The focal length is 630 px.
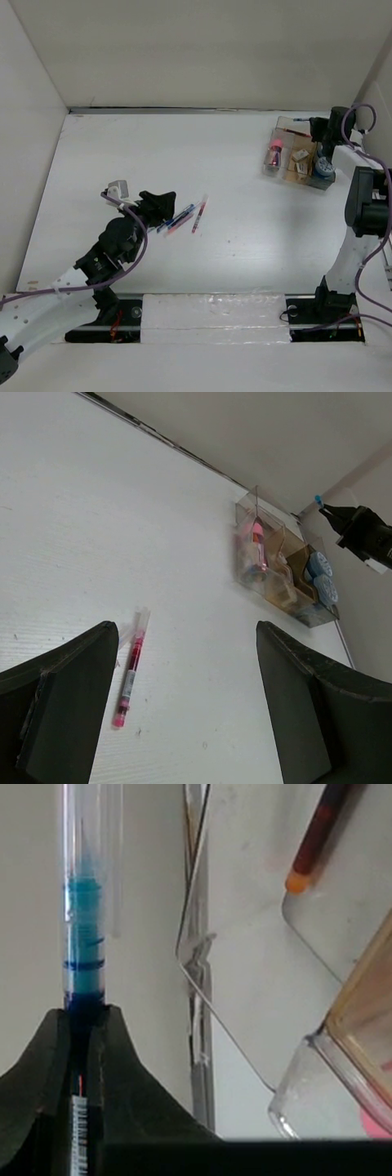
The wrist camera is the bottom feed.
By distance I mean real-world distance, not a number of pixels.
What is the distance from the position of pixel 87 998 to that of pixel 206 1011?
33.9 centimetres

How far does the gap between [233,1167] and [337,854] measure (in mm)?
239

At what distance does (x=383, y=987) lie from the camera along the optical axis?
190 millimetres

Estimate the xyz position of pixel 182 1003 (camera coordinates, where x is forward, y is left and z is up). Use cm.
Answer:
(48.4, 1.1, -1.7)

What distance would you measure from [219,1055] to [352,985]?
0.294 meters

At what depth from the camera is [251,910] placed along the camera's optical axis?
13.38 inches

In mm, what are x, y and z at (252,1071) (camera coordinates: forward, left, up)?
(427, -36, -60)

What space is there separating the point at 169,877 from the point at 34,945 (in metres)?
0.097

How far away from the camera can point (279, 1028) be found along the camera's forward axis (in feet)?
1.212

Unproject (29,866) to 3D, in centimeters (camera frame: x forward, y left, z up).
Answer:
(34.0, 9.3, 6.4)

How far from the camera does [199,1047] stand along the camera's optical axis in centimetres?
51.1

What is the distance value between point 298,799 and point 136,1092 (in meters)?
0.200

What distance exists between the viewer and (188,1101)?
0.568 m

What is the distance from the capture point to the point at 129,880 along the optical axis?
1.270 ft

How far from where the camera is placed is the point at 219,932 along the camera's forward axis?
1.272ft

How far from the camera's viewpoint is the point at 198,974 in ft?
1.464

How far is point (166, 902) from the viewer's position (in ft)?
1.360
